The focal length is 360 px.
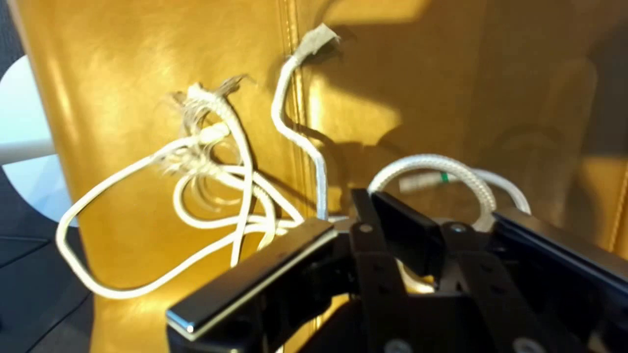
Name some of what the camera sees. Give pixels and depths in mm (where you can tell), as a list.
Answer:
- white cord [431,161]
- tan chair [147,64]: 289 mm

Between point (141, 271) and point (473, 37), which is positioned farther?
point (141, 271)

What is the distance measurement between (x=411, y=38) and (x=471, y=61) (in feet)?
0.140

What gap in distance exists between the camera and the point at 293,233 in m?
0.123

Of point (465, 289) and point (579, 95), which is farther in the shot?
point (579, 95)

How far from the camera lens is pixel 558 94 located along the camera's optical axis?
22.9 cm

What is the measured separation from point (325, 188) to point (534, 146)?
0.144 metres

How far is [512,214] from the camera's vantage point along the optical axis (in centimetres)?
12.5

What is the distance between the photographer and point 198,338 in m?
0.080

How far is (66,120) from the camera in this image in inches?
12.04

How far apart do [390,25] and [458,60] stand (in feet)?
0.169

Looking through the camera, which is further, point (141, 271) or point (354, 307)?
point (141, 271)

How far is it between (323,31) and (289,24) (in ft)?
0.088

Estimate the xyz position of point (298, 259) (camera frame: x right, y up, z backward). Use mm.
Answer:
(-5, -25, -111)

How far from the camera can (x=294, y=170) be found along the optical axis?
28.6 centimetres

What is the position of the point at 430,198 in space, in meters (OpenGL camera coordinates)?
(0.086, -0.016, -0.267)

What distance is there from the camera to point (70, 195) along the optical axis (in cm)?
32.4

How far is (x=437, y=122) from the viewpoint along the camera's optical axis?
0.829 feet
